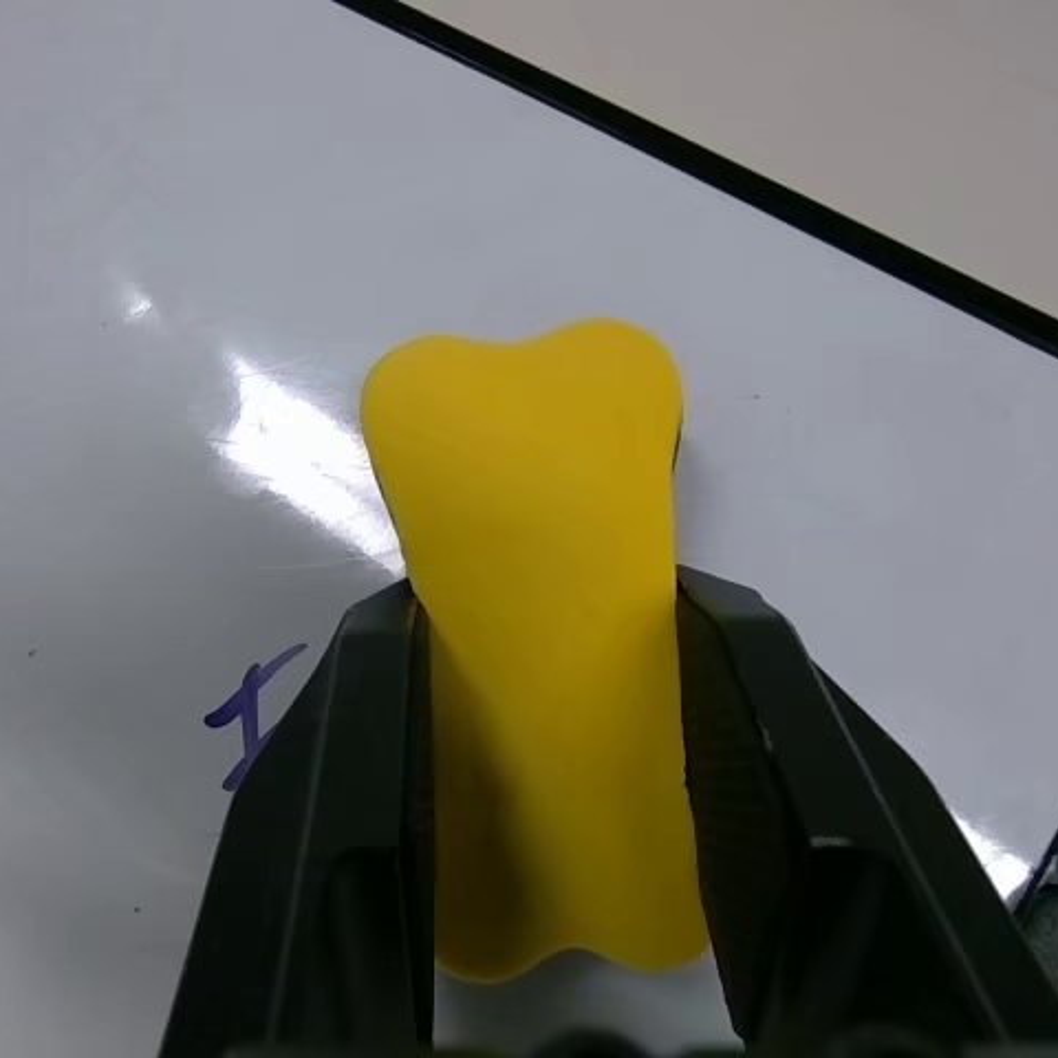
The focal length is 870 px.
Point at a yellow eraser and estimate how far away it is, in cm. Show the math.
Pixel: (521, 452)
Edge pixels: (517, 345), (557, 950)
Size in pixels = √((557 − 517)² + (950 − 345)²) = 606 px
Physical size ≈ 6.4 cm
Distance from the camera = focal length × physical size / size in pixels = 870 × 6.4 / 606 = 9.2 cm
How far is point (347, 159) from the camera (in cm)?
13.2
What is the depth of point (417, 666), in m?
0.083
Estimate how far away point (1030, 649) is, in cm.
10.9
